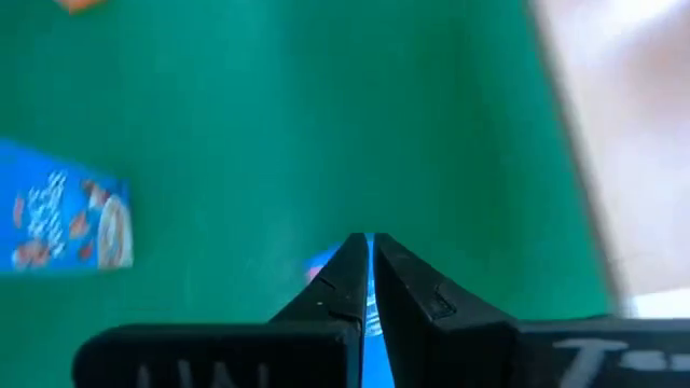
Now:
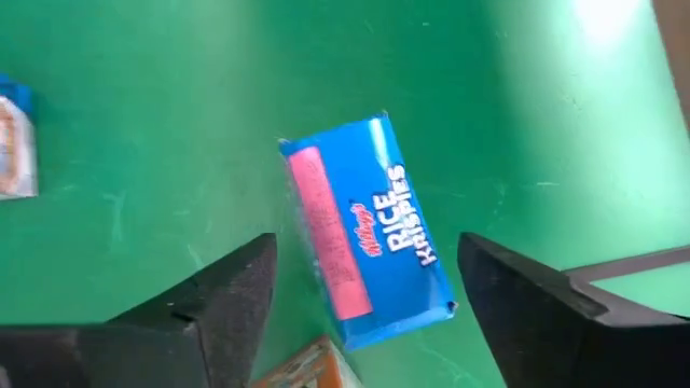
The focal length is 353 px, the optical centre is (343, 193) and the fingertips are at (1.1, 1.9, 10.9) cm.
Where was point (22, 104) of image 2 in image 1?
[124, 200]
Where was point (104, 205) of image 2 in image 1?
[178, 271]
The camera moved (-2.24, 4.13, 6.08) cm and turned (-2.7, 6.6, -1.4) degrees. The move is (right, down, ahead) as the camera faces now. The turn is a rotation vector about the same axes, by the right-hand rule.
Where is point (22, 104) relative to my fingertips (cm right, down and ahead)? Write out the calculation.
Same point in image 1: (124, 200)
Lens distortion: small
With the camera's turn undone = (124, 200) rotated by (2.7, -6.6, 1.4) degrees = (63, 177)
Shift in y = 177 - 104 = 73 px
Pixels from centre = 177 - 193 = -16 px
Depth = (focal length * move down - pixels from centre * move ahead) / shift = (353 * 4.13 - (-16) * 6.08) / 73 = (1457.89 - (-97.28)) / 73 = 1555.17 / 73 = 21.3 cm
Right of the camera: about -19.7 cm
Down from the camera: about -5.5 cm
Offset = (right, down, depth) - fingertips = (-19.7, -5.5, 21.3) - (1.1, 1.9, 10.9) = (-20.8, -7.4, 10.4) cm
Is that point where the fingertips would close? no
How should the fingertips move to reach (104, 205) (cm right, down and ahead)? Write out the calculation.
Same point in image 1: (178, 271)
Lens distortion: small
With the camera's turn undone = (178, 271) rotated by (2.7, -6.6, 1.4) degrees = (125, 253)
Shift in y = 253 - 205 = 48 px
Pixels from centre = 253 - 193 = 60 px
Depth = (focal length * move down - pixels from centre * move ahead) / shift = (353 * 4.13 - 60 * 6.08) / 48 = (1457.89 - 364.8) / 48 = 1093.09 / 48 = 22.8 cm
Right of the camera: about -15.7 cm
Down from the camera: about 0.8 cm
Offset = (right, down, depth) - fingertips = (-15.7, 0.8, 22.8) - (1.1, 1.9, 10.9) = (-16.8, -1.1, 11.9) cm
Is that point where the fingertips would close? no
